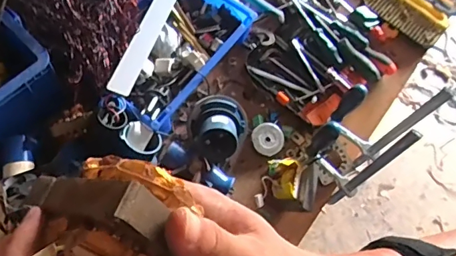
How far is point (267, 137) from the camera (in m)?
0.865
